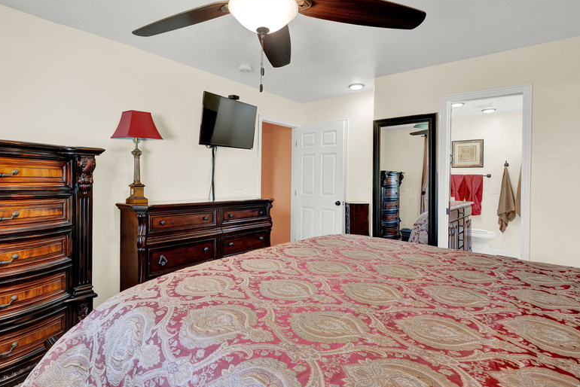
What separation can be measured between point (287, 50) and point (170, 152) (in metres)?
1.86

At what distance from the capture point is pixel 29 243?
6.04 ft

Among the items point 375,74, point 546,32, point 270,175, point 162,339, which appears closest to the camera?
point 162,339

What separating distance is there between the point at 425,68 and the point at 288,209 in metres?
2.91

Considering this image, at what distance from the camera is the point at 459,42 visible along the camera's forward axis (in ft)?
9.27

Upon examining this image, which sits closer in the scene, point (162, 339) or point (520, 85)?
point (162, 339)

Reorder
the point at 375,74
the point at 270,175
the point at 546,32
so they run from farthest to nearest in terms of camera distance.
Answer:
the point at 270,175, the point at 375,74, the point at 546,32

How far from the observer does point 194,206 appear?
2.87 metres

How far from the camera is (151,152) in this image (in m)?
3.02

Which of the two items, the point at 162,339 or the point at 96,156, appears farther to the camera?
the point at 96,156

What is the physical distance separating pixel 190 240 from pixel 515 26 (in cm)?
326

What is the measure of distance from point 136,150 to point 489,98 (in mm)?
3448

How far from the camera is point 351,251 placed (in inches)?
67.4

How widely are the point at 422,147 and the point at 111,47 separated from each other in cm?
333

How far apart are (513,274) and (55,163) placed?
2.66 m

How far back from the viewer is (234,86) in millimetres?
3873

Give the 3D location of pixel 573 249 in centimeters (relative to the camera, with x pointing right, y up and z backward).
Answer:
(240, -47, -282)

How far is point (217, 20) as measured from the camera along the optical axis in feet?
7.62

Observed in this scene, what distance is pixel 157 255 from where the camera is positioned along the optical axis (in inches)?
103

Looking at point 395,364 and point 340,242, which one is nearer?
point 395,364

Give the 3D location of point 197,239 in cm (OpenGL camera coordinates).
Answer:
(-90, -44, -292)

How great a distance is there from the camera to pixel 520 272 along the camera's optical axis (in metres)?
1.41

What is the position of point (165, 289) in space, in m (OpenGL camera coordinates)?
(-0.44, -0.33, -1.05)
